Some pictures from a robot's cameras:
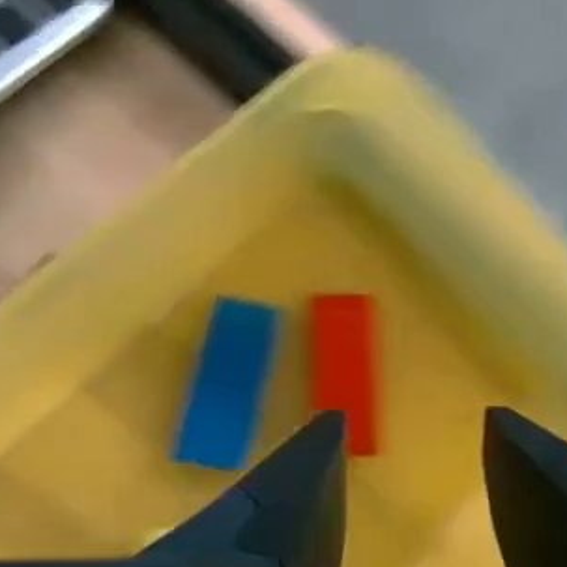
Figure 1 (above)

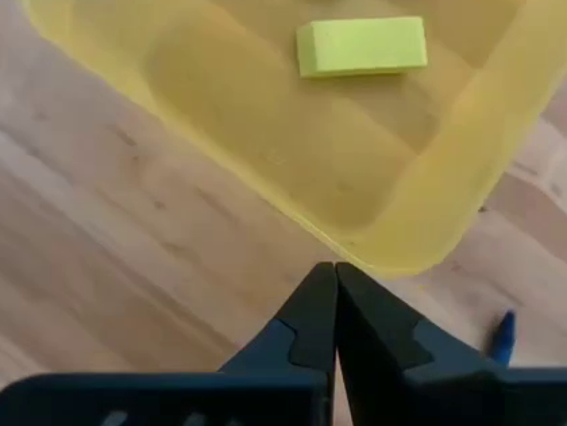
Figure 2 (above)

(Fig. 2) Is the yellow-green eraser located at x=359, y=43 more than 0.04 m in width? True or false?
False

